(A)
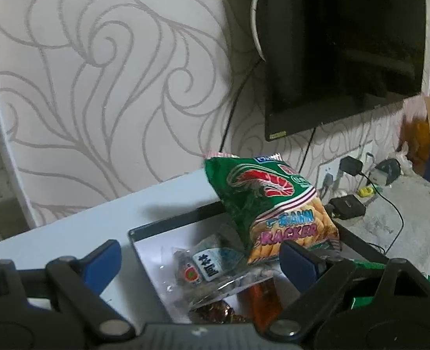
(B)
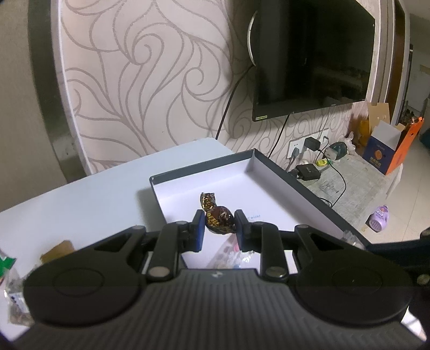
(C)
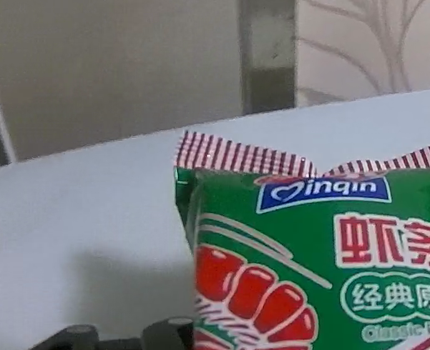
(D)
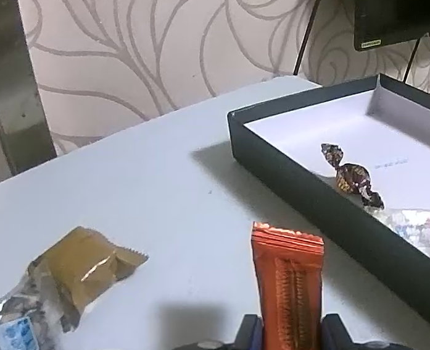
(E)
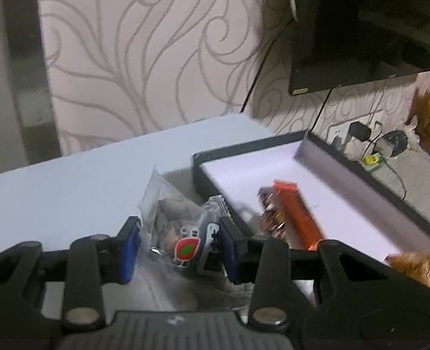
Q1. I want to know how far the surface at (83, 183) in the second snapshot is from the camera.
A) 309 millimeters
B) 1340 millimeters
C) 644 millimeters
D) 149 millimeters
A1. A)

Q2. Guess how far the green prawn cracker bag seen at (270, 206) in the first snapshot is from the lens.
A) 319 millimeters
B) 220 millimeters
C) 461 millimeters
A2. B)

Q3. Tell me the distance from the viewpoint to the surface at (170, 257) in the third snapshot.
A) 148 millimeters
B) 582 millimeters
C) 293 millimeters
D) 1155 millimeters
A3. C)

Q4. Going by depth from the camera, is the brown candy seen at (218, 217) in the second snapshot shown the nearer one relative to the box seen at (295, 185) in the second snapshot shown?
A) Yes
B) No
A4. A)

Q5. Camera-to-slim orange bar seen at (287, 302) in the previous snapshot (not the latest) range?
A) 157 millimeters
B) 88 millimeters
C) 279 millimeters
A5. A)

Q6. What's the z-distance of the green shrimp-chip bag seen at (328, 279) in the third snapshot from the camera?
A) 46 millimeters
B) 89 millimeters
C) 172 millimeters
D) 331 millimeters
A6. B)

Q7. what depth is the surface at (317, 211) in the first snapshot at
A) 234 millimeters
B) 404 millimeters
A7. A)

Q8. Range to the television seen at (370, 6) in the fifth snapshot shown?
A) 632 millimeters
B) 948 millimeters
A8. A)

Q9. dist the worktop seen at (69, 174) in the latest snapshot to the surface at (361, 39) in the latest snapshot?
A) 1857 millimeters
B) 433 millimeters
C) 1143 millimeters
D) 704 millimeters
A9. D)

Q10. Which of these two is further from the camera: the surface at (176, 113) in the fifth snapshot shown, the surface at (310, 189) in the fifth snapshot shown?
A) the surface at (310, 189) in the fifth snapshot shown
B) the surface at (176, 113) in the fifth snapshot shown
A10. B)

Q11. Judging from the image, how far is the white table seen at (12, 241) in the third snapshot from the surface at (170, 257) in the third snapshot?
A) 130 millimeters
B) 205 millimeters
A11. A)

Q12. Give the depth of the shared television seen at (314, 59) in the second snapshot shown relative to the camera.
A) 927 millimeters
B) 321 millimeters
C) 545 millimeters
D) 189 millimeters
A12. C)

